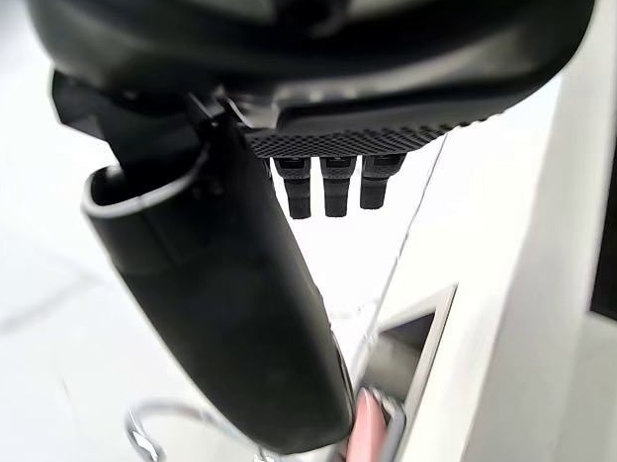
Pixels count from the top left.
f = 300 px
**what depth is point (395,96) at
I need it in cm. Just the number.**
5.0

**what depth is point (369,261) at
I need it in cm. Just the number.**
68.7

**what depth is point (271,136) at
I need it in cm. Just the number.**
7.2

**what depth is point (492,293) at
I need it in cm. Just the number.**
14.7

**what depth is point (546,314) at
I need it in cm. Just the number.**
13.9

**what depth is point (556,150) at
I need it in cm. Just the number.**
17.0

